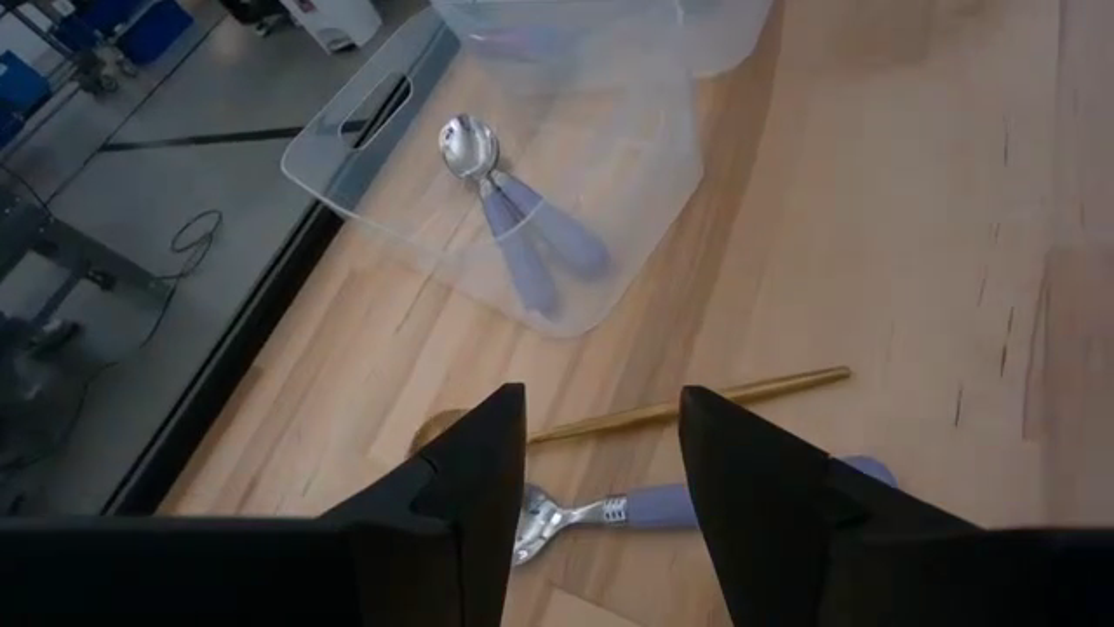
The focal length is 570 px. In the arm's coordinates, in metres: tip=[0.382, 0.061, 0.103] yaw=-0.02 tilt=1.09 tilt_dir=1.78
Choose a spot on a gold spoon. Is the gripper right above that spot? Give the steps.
Gold spoon: at (778, 385)
Spot straight below the gripper: (720, 569)
Offset right in the picture ≈ 0.034 m
Offset up in the picture ≈ 0.060 m
Picture right, in the arm's axes = (cos(yaw), sin(yaw)) = (cos(-0.02), sin(-0.02)) = (1.000, -0.020)
Picture up, in the arm's axes = (-sin(yaw), cos(yaw)) = (0.020, 1.000)
Move = offset right · picture right + offset up · picture up = 0.034 · (1.000, -0.020) + 0.060 · (0.020, 1.000) = (0.035, 0.059) m
New position = tip + move = (0.382, 0.061) + (0.035, 0.059) = (0.417, 0.120) m
Length of the move = √(0.035² + 0.059²) = 0.069 m
Lined up (within 0.02 m)? 0.069 ≥ 0.02, so no
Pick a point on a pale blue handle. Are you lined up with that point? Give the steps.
Pale blue handle: at (578, 246)
Spot straight below the gripper: (720, 569)
Offset right in the picture ≈ -0.041 m
Offset up in the picture ≈ 0.154 m
Picture right, in the arm's axes = (cos(yaw), sin(yaw)) = (cos(-0.02), sin(-0.02)) = (1.000, -0.020)
Picture up, in the arm's axes = (-sin(yaw), cos(yaw)) = (0.020, 1.000)
Move = offset right · picture right + offset up · picture up = -0.041 · (1.000, -0.020) + 0.154 · (0.020, 1.000) = (-0.038, 0.155) m
New position = tip + move = (0.382, 0.061) + (-0.038, 0.155) = (0.344, 0.216) m
Length of the move = √((-0.038)² + 0.155²) = 0.160 m
Lined up (within 0.02 m)? 0.160 ≥ 0.02, so no
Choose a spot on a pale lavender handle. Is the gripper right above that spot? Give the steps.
Pale lavender handle: at (658, 505)
Spot straight below the gripper: (720, 569)
Offset right in the picture ≈ -0.016 m
Offset up in the picture ≈ 0.021 m
Picture right, in the arm's axes = (cos(yaw), sin(yaw)) = (cos(-0.02), sin(-0.02)) = (1.000, -0.020)
Picture up, in the arm's axes = (-sin(yaw), cos(yaw)) = (0.020, 1.000)
Move = offset right · picture right + offset up · picture up = -0.016 · (1.000, -0.020) + 0.021 · (0.020, 1.000) = (-0.016, 0.021) m
New position = tip + move = (0.382, 0.061) + (-0.016, 0.021) = (0.366, 0.082) m
Length of the move = √((-0.016)² + 0.021²) = 0.026 m
Lined up (within 0.02 m)? 0.026 ≥ 0.02, so no
